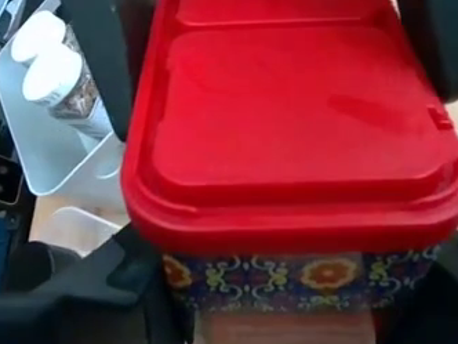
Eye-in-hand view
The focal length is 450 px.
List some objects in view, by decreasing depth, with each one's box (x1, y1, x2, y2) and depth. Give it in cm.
1. white-capped spice jar: [10, 11, 81, 66]; 33.8 cm
2. white-capped spice jar: [22, 43, 112, 140]; 30.1 cm

